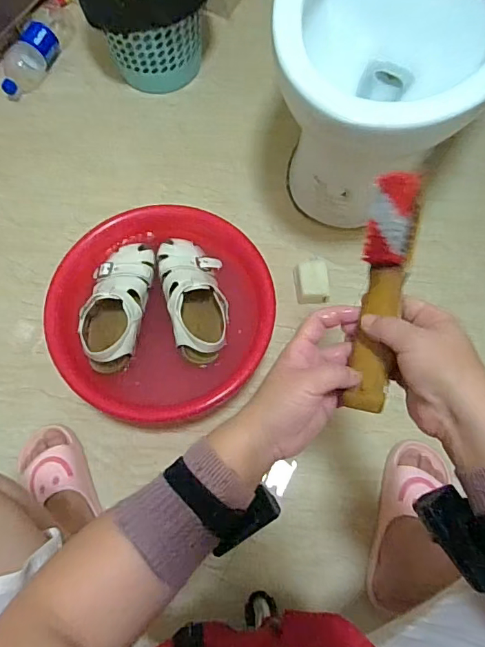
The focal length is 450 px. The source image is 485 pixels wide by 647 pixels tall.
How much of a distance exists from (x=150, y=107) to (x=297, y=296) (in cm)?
56.7

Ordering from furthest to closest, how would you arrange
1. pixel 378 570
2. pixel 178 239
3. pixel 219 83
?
1. pixel 219 83
2. pixel 178 239
3. pixel 378 570

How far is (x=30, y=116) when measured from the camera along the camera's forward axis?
101.9cm

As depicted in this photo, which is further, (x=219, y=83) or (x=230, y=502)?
(x=219, y=83)

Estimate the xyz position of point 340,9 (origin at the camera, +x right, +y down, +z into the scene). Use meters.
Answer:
(0.165, -0.528, 0.765)

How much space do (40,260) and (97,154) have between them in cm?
28.1

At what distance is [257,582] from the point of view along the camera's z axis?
0.727 meters

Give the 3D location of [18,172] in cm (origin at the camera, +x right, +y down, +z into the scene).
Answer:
(-48.1, -32.4, 97.5)

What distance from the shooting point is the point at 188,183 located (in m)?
0.963

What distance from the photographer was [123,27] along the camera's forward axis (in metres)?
0.870

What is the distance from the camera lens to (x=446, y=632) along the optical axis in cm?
38.2

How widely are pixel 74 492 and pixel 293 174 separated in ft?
2.320

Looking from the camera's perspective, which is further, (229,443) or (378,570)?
(378,570)

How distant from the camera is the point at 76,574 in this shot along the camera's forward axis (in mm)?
331

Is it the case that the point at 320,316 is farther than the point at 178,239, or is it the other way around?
the point at 178,239

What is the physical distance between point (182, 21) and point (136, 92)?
0.713ft

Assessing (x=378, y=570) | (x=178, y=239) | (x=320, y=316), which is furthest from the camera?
(x=178, y=239)

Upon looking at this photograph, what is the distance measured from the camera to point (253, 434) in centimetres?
37.5

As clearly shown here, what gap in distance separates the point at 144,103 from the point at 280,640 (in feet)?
3.414

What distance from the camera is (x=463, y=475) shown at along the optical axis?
0.319 metres

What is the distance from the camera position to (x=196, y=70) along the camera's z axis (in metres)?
1.023

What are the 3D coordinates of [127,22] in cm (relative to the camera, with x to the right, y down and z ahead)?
(-21.7, -57.0, 86.1)

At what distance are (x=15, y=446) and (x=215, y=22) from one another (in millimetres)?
1001
